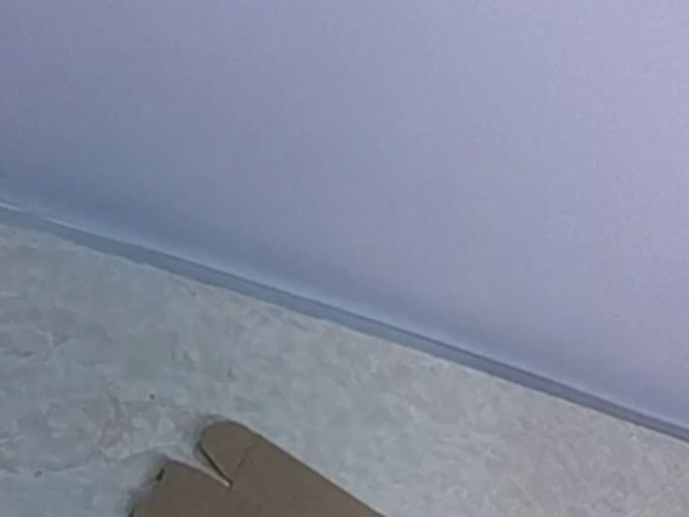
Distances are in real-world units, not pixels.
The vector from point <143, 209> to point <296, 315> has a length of 0.162 meters.
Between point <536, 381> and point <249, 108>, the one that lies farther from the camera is point <536, 381>.
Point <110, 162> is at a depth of 0.562 meters.
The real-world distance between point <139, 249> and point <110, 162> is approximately 0.092 meters.
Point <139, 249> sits 0.621 meters from the camera.
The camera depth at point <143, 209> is 0.598 meters.
